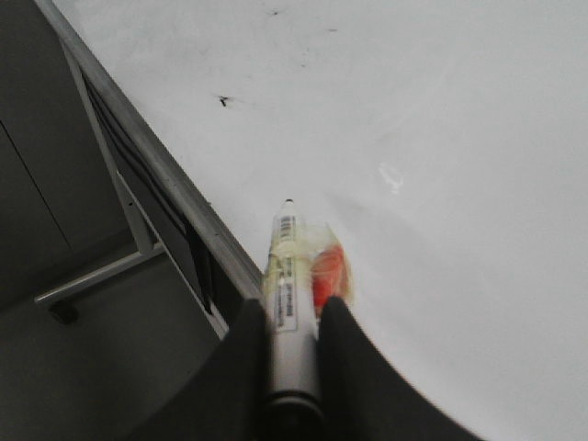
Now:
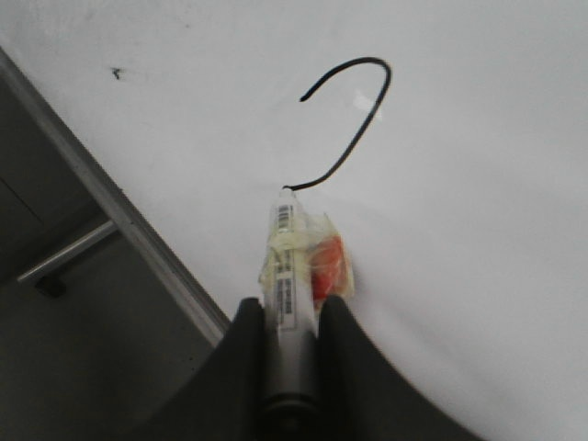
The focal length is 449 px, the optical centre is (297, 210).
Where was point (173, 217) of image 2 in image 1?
[261, 231]
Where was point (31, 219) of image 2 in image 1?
[61, 241]
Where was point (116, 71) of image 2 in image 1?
[223, 99]
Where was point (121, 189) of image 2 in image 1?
[210, 203]
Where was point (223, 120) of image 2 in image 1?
[326, 148]
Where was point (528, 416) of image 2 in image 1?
out of view
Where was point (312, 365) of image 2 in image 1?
on the gripper
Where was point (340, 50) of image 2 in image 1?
[452, 96]
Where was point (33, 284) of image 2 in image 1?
[48, 307]
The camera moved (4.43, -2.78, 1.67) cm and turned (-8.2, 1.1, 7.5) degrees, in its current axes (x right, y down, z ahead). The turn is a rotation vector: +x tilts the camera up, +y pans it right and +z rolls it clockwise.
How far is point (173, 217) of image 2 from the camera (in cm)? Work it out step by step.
In image 1: (261, 231)
Lens distortion: small
With the camera's turn undone = (261, 231) rotated by (8.2, -1.1, -7.5) degrees = (251, 172)
Parallax in x = 251 - 173 = 78 px
Pixels from centre = 251 - 297 = -46 px
Depth = (focal length * move right - pixels from centre * move ahead) / parallax = (449 * 4.43 - (-46) * 1.67) / 78 = (1989.07 - (-76.82)) / 78 = 2065.89 / 78 = 26.5 cm
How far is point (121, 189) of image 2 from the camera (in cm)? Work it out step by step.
In image 1: (210, 203)
Lens distortion: small
With the camera's turn undone = (210, 203) rotated by (8.2, -1.1, -7.5) degrees = (196, 150)
Parallax in x = 196 - 121 = 75 px
Pixels from centre = 196 - 297 = -101 px
Depth = (focal length * move right - pixels from centre * move ahead) / parallax = (449 * 4.43 - (-101) * 1.67) / 75 = (1989.07 - (-168.67)) / 75 = 2157.74 / 75 = 28.8 cm
